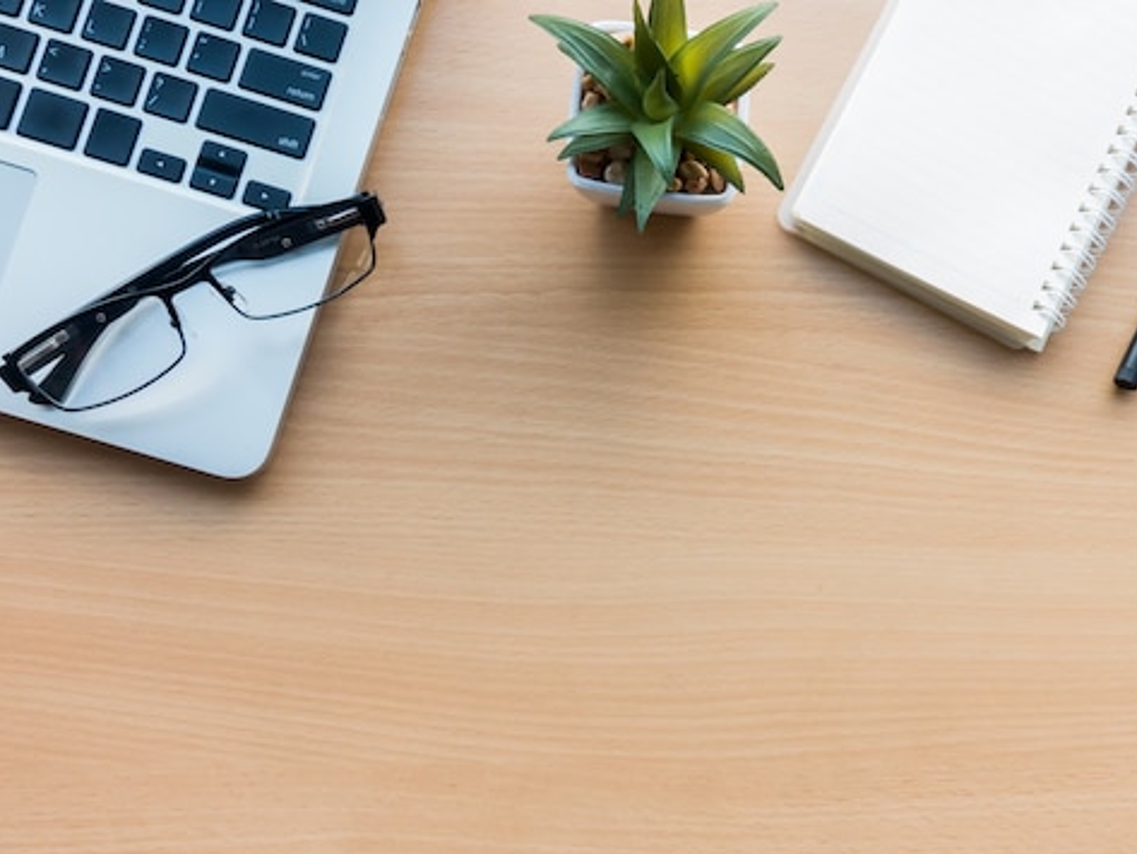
camera range to the black eyeglasses @ 152,313 (inches): 28.6
Distance (pixel 787,605, the eyeglass frame @ 179,280) (inches): 9.4
the eyeglass frame @ 179,280 range from camera (inches): 28.2
pixel 787,605 depth (inches): 29.7
3D distance between the black eyeglasses @ 152,313 and pixel 729,588 (inches): 8.8
pixel 729,588 range from camera (inches): 29.7
